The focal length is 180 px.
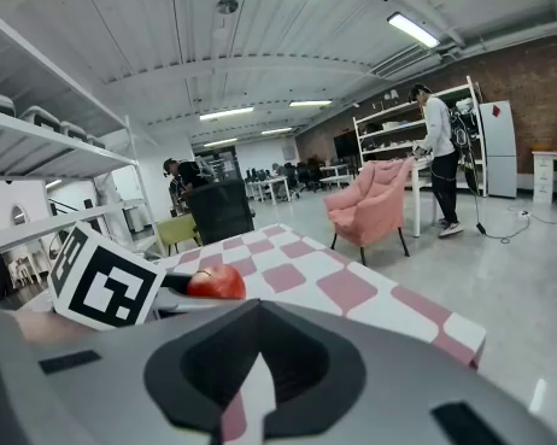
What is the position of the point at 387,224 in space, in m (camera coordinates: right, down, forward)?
(0.919, 0.026, 1.422)

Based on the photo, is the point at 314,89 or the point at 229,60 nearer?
the point at 229,60

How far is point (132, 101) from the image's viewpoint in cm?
225.4

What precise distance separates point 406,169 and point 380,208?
17.62 inches

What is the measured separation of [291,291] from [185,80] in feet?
11.616

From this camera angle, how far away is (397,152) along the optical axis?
384.7 cm

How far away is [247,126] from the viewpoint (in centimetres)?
477.9

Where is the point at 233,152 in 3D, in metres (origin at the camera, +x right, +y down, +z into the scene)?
(-1.275, -1.985, 4.856)

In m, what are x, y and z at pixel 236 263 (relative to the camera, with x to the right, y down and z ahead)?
(-0.100, 0.100, 0.429)

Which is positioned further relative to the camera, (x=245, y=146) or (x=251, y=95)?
(x=245, y=146)

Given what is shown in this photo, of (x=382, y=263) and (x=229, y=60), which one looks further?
(x=229, y=60)

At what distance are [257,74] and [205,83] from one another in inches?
38.41

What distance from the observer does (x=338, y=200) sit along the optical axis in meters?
1.810

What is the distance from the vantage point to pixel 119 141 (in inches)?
119.12

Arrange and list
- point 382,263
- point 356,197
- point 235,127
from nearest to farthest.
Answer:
point 382,263, point 356,197, point 235,127

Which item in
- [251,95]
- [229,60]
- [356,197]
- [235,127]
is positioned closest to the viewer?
[356,197]

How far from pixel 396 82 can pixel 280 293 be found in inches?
212.21

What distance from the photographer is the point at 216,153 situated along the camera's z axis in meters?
4.766

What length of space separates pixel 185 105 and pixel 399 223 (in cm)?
429.2

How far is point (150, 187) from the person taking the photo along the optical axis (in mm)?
4173

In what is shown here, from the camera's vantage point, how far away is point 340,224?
61.40 inches

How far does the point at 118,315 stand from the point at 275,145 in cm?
568.5

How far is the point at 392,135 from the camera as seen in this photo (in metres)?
3.879
